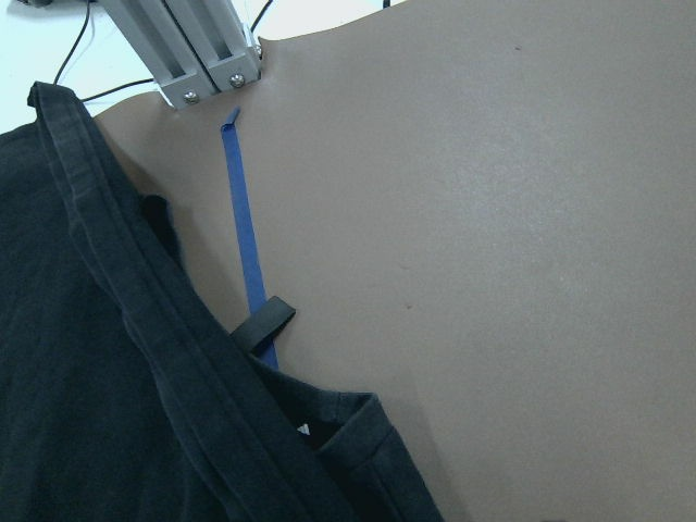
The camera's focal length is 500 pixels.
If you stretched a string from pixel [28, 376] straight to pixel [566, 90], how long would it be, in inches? 13.2
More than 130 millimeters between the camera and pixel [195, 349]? yes
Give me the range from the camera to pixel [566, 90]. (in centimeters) 28.1
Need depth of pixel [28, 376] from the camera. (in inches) 10.7
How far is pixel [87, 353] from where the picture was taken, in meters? 0.268
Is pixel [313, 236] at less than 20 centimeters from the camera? no
